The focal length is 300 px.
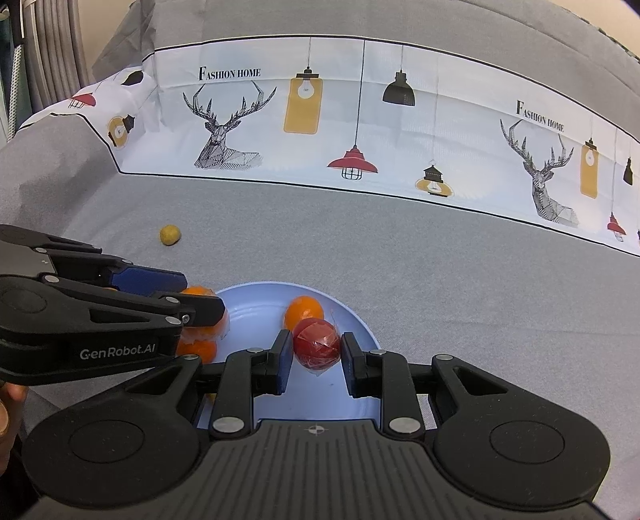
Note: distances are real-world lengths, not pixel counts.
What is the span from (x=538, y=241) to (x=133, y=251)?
593 mm

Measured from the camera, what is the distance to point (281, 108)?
487mm

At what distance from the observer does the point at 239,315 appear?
27.8 centimetres

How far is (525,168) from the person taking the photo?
445 mm

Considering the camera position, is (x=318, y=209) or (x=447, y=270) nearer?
(x=447, y=270)

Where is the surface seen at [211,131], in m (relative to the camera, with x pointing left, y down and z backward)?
(0.206, -0.264, -0.508)

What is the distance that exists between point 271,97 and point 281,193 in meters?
0.216

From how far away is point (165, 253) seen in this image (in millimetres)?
340

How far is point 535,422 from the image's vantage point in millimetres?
48

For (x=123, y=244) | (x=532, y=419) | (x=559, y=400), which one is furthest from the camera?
(x=123, y=244)

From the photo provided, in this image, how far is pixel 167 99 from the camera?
0.495 meters

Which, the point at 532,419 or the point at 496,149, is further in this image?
the point at 496,149

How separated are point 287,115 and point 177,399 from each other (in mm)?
523

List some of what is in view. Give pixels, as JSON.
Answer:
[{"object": "film-wrapped red round fruit", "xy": [316, 343]}]

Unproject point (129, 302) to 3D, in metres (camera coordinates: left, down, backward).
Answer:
(0.077, 0.014, -0.105)

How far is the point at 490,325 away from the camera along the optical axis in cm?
28.0

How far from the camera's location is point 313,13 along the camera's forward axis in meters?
0.398

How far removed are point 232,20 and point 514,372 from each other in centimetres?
70.5
